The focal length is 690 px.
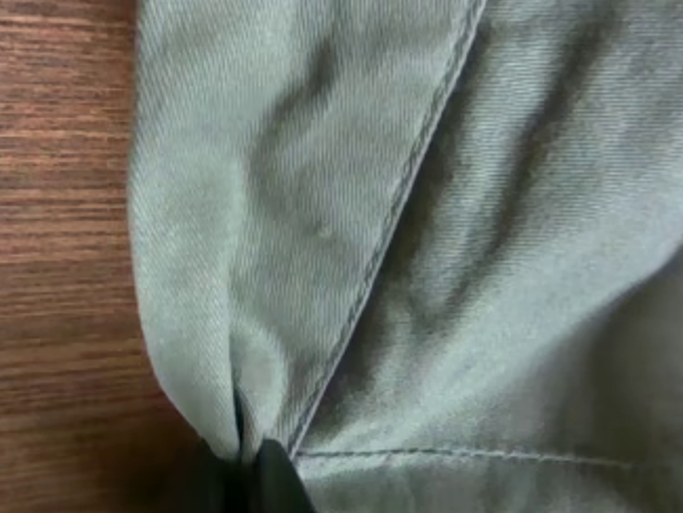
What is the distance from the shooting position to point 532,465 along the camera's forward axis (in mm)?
150

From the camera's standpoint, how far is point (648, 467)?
0.16 metres

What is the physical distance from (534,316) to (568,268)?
11 mm

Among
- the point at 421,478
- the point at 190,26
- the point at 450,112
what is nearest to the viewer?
the point at 190,26

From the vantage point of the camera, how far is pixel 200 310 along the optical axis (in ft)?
0.33

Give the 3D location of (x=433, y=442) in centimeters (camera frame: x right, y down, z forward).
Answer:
(1.7, 3.6, 13.6)

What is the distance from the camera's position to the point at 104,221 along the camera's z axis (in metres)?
0.10

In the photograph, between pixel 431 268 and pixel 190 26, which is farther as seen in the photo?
pixel 431 268

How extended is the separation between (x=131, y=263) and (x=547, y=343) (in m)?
0.08

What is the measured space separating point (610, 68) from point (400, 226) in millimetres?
42

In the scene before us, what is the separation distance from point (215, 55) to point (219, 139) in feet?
0.04

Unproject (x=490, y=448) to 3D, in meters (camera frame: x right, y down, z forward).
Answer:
(0.029, 0.039, 0.144)

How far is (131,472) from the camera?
0.389 feet

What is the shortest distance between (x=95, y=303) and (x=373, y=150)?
48 mm

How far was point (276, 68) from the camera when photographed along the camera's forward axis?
94 mm

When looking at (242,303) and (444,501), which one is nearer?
(242,303)

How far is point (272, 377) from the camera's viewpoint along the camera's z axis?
11.1 cm

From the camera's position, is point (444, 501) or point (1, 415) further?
point (444, 501)

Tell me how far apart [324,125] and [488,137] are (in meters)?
0.03

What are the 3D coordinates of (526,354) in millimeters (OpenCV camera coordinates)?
(34, 18, 136)

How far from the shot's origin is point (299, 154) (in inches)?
3.95

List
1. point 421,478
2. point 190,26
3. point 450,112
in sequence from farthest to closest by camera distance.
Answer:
point 421,478, point 450,112, point 190,26

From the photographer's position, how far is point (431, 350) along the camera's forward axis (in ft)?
0.40
